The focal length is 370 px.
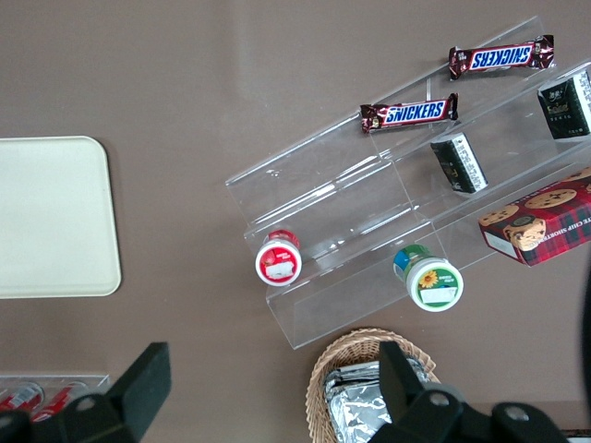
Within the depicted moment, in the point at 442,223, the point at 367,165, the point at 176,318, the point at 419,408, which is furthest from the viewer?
the point at 176,318

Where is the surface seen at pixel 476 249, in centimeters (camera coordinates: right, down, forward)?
(23.5, 4.1, 49.1)

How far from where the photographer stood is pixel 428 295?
358 millimetres

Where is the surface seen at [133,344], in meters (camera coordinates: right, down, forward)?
(-0.284, 0.214, 0.624)

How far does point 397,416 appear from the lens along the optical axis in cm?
11.3

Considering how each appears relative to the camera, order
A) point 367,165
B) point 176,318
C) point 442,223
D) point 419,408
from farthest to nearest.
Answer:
point 176,318 > point 367,165 > point 442,223 > point 419,408

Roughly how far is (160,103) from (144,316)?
34.3 cm

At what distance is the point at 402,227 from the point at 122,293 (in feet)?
1.52

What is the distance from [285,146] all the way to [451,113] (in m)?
0.24

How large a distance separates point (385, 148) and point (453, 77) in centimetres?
13.2

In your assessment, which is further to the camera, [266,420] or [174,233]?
[266,420]

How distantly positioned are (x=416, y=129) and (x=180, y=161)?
0.36 metres

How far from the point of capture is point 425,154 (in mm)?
556

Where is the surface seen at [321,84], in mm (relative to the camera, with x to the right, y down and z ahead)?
(30, -199, 542)

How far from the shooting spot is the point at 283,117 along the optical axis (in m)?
0.55

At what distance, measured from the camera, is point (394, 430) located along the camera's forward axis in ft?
0.29

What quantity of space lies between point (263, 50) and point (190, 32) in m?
0.11

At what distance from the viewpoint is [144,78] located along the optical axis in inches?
21.32

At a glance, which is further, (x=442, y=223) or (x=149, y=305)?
(x=149, y=305)

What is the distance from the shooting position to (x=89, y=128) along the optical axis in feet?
1.82

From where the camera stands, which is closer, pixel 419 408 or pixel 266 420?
pixel 419 408

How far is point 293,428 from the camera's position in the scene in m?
0.64

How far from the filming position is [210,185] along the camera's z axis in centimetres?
56.8
